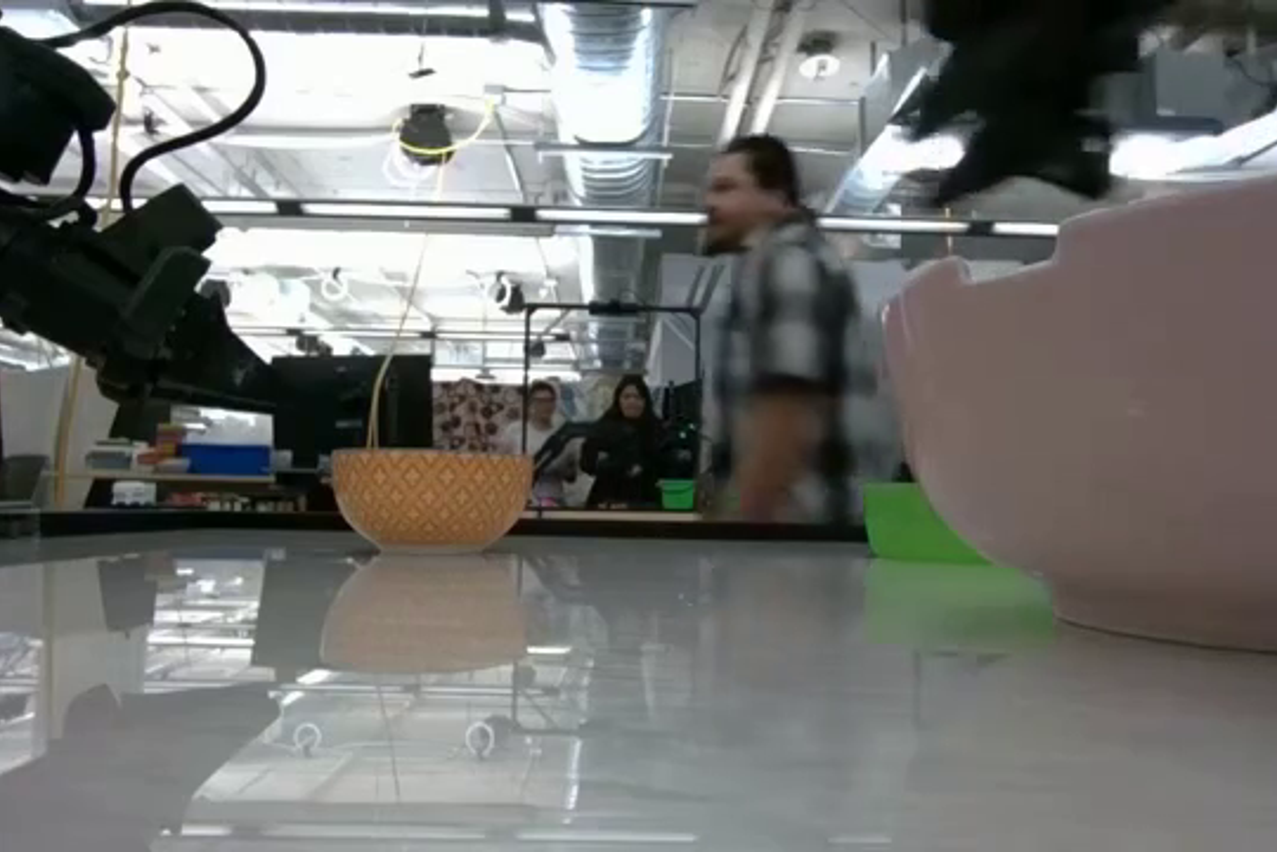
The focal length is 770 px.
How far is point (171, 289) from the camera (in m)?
0.37
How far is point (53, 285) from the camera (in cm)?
40.0
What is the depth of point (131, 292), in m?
0.36
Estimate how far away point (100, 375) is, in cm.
47.6
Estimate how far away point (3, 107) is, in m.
0.39
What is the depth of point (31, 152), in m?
0.40
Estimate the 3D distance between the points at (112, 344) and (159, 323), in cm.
2.8
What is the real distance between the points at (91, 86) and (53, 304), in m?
0.12
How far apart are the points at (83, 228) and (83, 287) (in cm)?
3.4
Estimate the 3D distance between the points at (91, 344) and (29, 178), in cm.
10.1
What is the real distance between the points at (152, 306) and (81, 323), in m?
0.08
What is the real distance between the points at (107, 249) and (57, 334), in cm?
5.3
